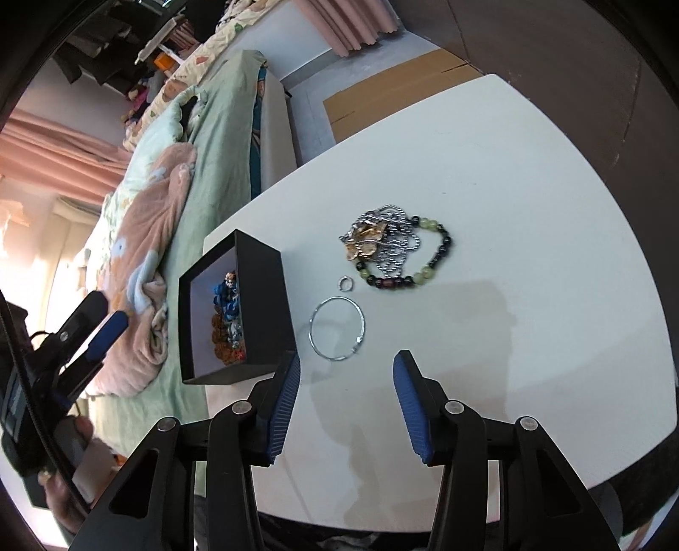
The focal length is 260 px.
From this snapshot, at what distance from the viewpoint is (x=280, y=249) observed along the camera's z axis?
0.25m

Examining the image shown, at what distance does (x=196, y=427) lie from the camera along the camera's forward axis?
66mm

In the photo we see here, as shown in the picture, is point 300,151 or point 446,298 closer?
point 446,298

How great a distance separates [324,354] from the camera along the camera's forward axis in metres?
0.20

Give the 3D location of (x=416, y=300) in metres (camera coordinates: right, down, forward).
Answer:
(0.049, 0.006, 0.171)

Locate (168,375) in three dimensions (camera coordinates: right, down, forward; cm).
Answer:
(-27.1, 12.9, 32.2)

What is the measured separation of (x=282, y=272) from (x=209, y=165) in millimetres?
395

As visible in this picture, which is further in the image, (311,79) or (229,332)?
(311,79)

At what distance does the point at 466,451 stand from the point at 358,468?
0.14 meters

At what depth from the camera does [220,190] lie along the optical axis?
0.42 metres

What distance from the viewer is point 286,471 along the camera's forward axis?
0.608 ft

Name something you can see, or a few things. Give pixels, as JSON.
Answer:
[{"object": "bangle", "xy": [338, 329]}]

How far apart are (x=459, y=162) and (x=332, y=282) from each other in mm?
142

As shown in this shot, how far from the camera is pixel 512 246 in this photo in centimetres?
14.3

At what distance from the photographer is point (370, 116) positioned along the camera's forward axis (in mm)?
836

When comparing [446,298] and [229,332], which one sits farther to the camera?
[229,332]

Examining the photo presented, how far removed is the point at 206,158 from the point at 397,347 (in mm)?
564

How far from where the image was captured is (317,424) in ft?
0.60
